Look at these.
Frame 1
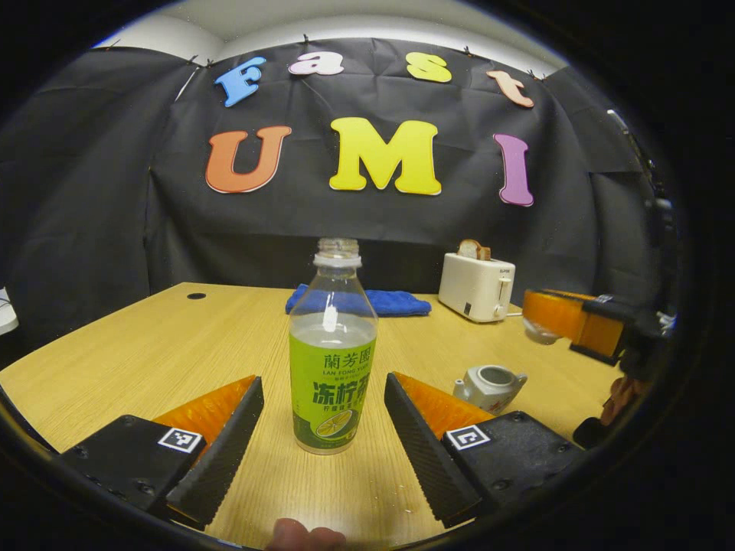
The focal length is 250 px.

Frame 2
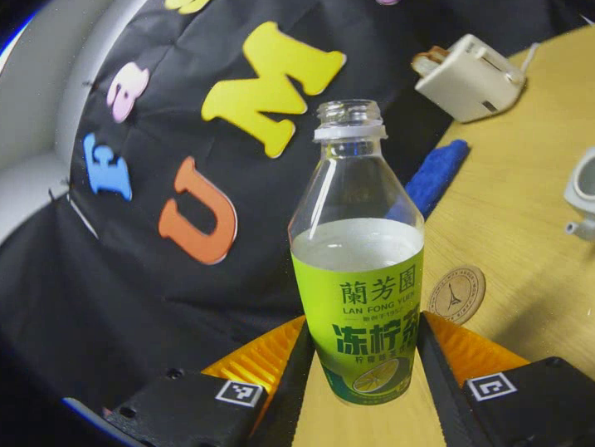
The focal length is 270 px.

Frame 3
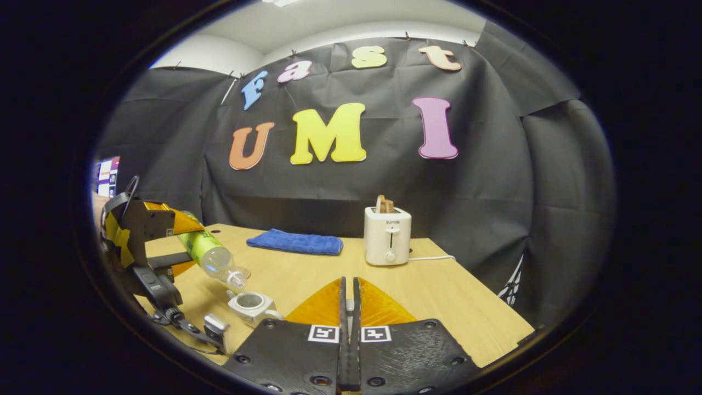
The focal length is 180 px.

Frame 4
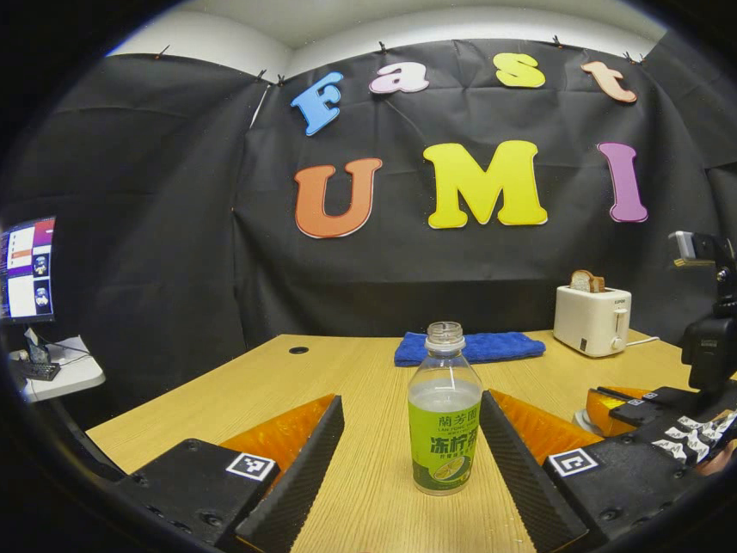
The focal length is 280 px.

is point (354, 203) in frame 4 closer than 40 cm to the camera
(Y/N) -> N.
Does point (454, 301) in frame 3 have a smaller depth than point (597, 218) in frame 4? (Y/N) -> Y.
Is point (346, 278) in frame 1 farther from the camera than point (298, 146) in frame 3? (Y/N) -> N.
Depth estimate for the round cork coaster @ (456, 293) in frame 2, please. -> 25.3 cm.
